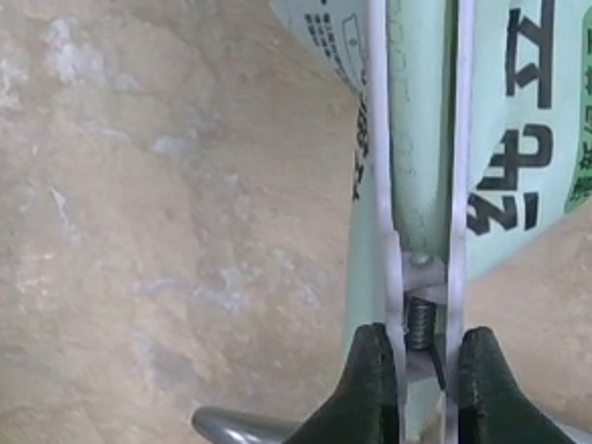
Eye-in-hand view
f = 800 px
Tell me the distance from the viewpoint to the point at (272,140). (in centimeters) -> ~31.3 cm.
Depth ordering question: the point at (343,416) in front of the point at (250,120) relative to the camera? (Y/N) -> Y.
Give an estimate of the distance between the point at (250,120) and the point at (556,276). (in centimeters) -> ~14.6 cm.
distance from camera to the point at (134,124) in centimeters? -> ~31.0 cm.
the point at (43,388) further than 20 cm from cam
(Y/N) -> Y.
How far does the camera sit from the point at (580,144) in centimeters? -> ~19.6 cm.
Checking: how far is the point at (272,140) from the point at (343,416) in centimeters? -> ~22.2 cm.
